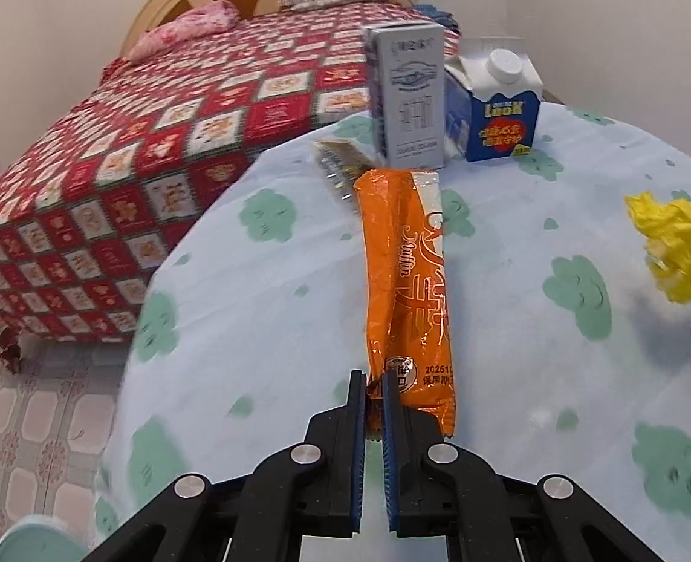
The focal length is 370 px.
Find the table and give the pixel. (x=263, y=352)
